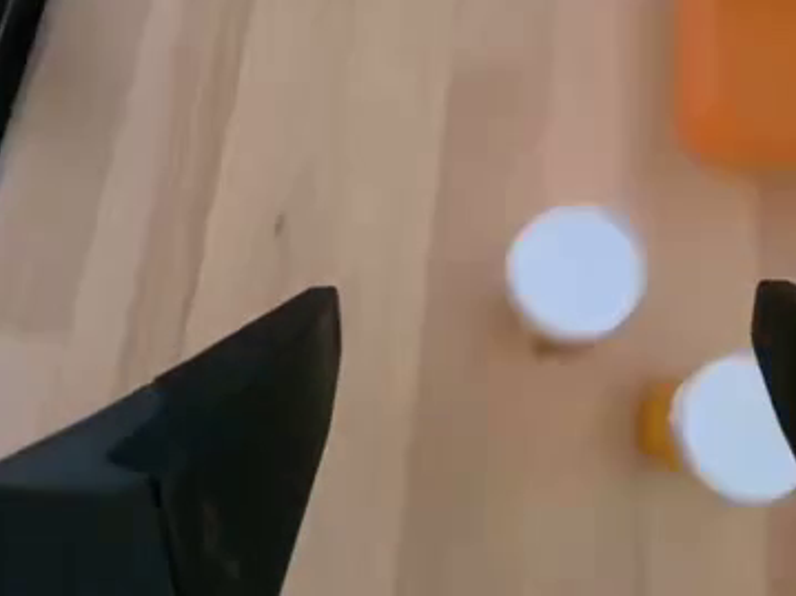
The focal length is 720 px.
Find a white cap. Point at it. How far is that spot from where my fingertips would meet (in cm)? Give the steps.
Where the fingertips would meet: pixel (558, 318), depth ≈ 10.9 cm
White cap: pixel (573, 255), depth ≈ 23.7 cm
Ahead = object depth − fingertip depth = 23.7 − 10.9 = 12.8 cm
Right of the fingertips ≈ 1.7 cm
Down from the fingertips ≈ 0.1 cm
Total distance = √(ahead² + right² + down²) = √(12.8² + 1.7² + 0.1²) = 12.9 cm
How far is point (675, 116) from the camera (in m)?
0.323
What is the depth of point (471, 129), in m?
0.314
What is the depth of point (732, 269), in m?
0.308
